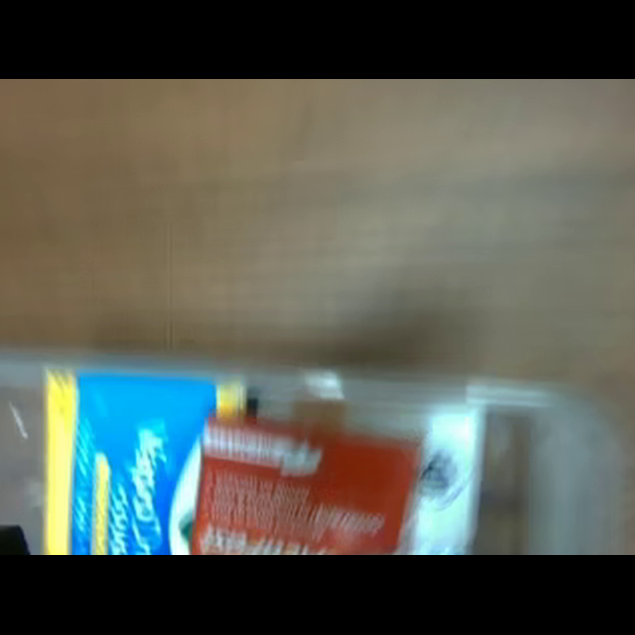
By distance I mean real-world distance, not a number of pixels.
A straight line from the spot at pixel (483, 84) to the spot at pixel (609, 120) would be 4.8 cm long.
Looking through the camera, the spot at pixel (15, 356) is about 27.3 cm away.
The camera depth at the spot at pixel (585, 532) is 24.6 cm.
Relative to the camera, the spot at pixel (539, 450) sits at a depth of 24.7 cm.
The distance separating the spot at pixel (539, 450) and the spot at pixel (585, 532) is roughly 3.7 cm.
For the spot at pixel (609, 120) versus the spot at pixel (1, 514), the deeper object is the spot at pixel (1, 514).
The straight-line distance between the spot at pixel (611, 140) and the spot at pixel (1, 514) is 28.9 cm.
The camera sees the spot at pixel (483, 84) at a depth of 24.0 cm.
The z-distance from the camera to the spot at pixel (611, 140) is 23.6 cm.
